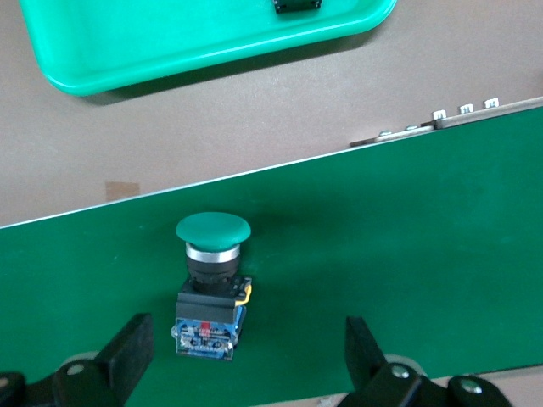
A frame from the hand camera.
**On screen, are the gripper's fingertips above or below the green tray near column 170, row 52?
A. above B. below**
B.

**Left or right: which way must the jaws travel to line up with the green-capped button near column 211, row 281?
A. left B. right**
A.

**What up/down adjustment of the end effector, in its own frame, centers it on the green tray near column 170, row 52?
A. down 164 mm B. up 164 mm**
B.

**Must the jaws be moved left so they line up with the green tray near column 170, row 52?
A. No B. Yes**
B.

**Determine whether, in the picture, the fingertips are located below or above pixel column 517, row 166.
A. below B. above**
A.

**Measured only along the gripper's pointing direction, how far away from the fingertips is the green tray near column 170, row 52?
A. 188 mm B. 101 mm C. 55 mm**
B.

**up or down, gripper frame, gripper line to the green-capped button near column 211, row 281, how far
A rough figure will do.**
Up 19 mm.

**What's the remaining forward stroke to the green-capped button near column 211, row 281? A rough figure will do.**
10 mm.

